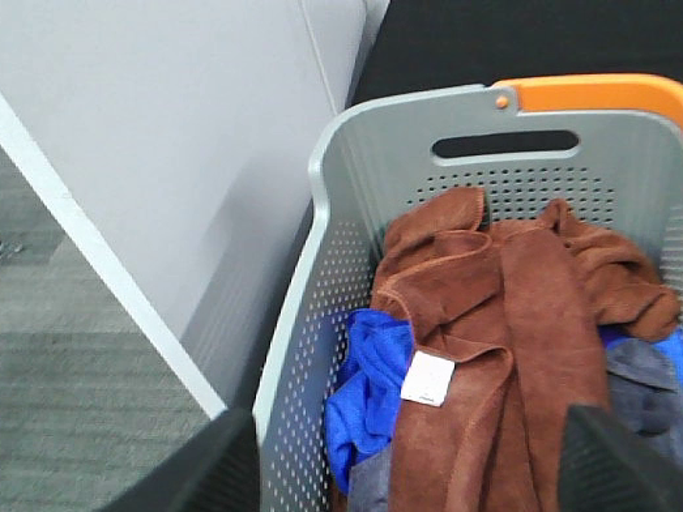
[request] Imagine wiping the image blank with a sideways stroke beginning at the left border. Does the grey cloth @ (644, 393) vanish ahead of the centre point?
[reply] no
[request] In a horizontally flipped print of this photo, which half, left or right, should you tell a friend to check for the part of the towel @ (508, 393)?
[reply] left
